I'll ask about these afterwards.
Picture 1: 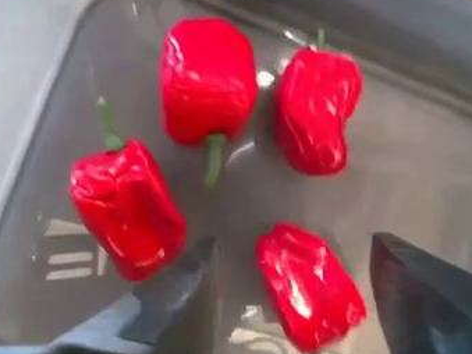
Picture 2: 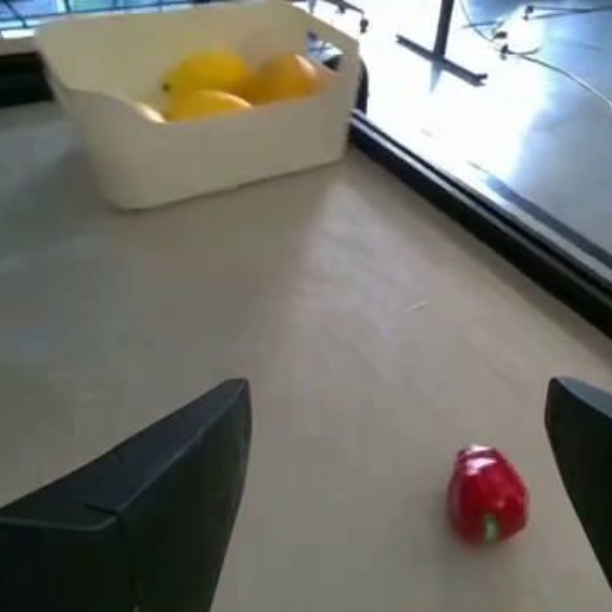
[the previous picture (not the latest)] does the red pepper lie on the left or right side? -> Left.
